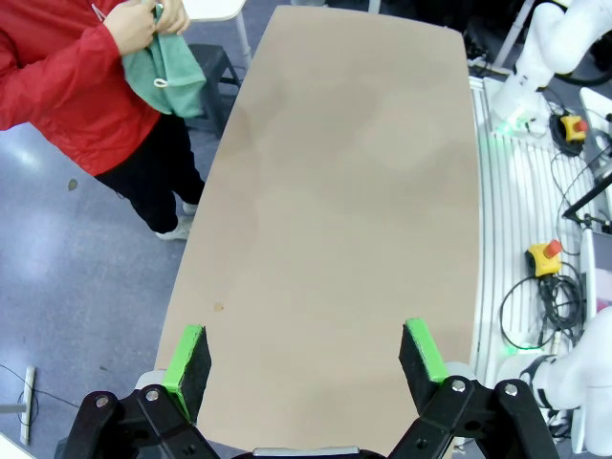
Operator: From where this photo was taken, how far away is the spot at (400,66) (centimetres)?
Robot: In this image, the depth of the spot at (400,66) is roughly 83.7 cm.
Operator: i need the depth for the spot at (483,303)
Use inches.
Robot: The distance from the camera to the spot at (483,303) is 30.0 in.
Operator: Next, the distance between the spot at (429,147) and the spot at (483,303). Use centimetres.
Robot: The Euclidean distance from the spot at (429,147) to the spot at (483,303) measures 39.8 cm.
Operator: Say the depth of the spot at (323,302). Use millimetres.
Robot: From where the picture was taken, the spot at (323,302) is about 641 mm away.
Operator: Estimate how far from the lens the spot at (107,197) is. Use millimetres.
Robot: The distance between the lens and the spot at (107,197) is 1748 mm.
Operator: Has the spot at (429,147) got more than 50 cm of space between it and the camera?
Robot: yes
